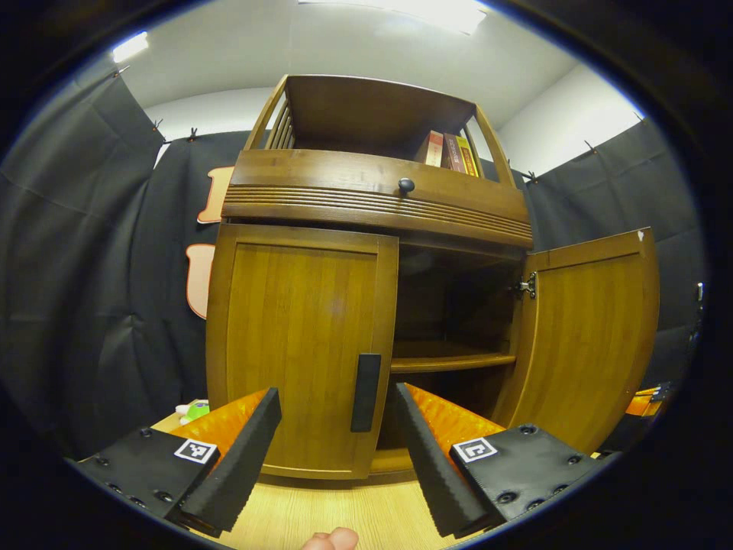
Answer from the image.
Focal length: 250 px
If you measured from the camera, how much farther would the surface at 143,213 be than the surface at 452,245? approx. 11.0 inches
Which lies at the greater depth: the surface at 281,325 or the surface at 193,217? the surface at 193,217
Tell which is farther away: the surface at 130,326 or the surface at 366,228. the surface at 130,326
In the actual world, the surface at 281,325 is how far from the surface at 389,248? approx. 8.0 inches
